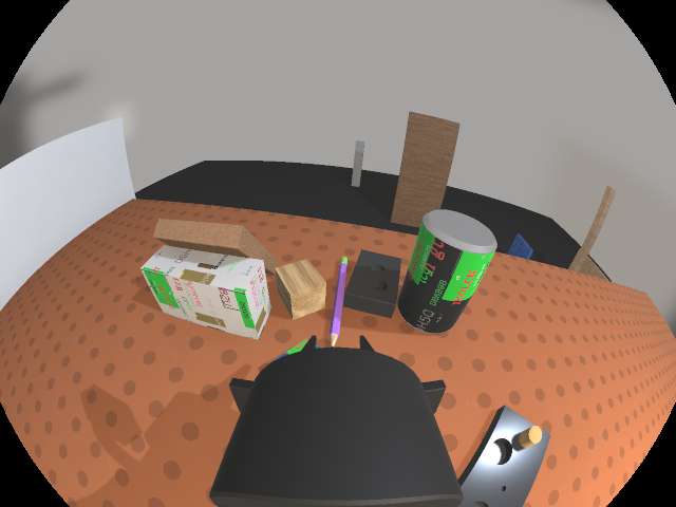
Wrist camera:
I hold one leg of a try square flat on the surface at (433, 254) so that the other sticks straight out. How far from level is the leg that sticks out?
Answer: 0°
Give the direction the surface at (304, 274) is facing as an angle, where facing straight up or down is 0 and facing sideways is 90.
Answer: 0°
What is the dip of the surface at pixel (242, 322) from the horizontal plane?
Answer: 90°
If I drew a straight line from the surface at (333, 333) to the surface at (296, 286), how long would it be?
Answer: 55 millimetres
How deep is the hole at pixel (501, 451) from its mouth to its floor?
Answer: 8 millimetres
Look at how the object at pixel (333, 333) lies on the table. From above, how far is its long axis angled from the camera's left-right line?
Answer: 84°
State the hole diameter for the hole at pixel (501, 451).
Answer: 25 millimetres
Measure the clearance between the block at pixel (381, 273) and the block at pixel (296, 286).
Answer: 20 millimetres
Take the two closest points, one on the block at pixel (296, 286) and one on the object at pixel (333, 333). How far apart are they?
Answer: 9 millimetres
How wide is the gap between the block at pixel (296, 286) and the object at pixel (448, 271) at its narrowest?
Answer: 80 millimetres
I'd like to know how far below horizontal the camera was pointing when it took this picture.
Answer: 35°
